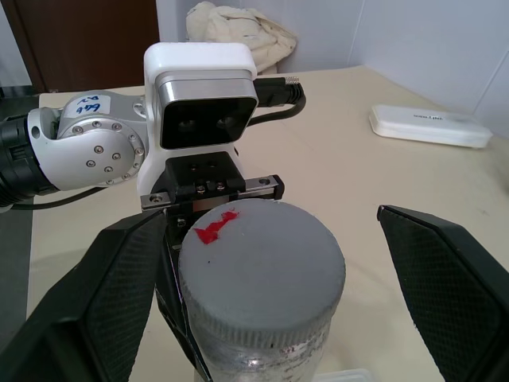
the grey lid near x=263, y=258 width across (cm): 4.7
